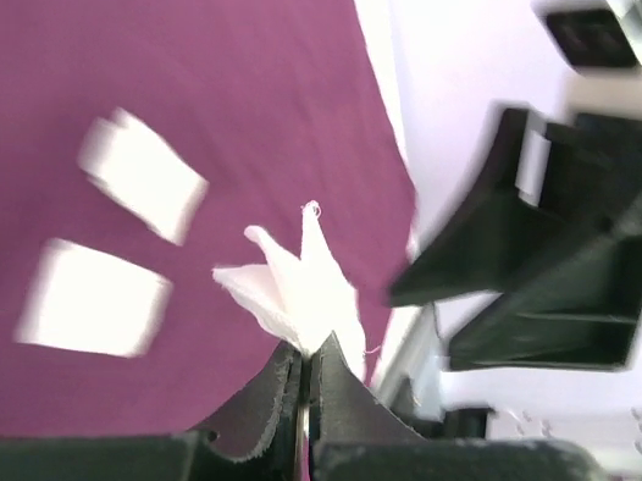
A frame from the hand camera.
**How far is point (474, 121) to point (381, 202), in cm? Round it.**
22 cm

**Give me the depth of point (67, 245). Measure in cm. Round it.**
24 cm

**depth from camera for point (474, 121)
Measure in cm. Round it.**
71 cm

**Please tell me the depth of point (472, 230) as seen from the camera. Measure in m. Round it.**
0.25 m

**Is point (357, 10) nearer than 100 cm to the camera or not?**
yes

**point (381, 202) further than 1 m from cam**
no

